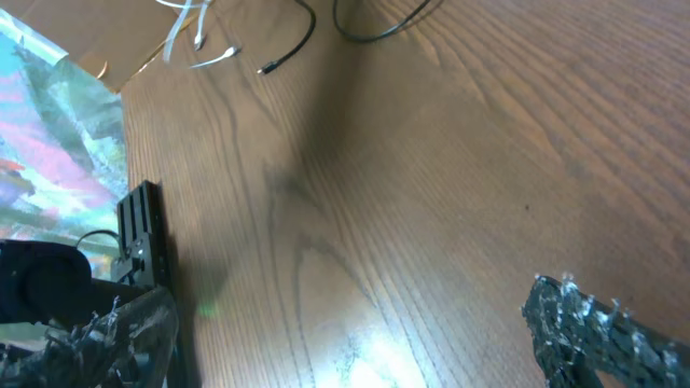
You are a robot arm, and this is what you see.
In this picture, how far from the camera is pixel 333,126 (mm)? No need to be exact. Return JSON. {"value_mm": 394}
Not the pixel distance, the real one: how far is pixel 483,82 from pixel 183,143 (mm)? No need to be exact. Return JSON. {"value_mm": 421}
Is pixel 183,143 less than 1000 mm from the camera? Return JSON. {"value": true}
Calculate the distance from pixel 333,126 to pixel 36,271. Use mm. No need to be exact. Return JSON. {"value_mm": 294}
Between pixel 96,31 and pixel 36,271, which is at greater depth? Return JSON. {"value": "pixel 96,31"}
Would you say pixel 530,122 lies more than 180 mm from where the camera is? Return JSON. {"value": true}
